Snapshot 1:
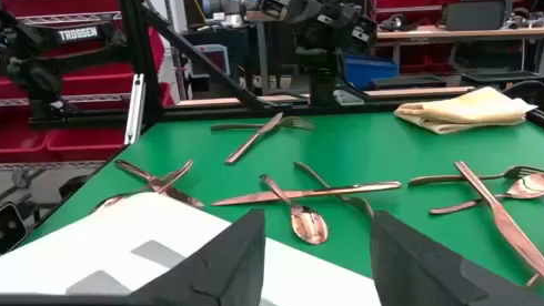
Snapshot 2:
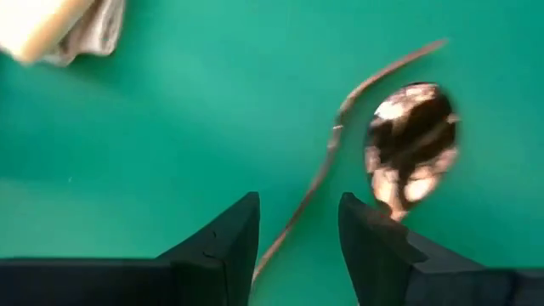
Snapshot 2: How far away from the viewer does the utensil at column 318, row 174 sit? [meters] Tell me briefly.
0.14m from the camera.
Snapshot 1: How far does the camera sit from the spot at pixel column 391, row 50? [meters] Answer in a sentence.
I'd estimate 3.35m.
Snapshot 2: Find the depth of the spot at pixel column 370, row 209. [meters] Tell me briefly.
Roughly 0.09m.
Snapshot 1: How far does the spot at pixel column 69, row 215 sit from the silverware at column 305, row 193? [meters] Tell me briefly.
Around 0.29m.
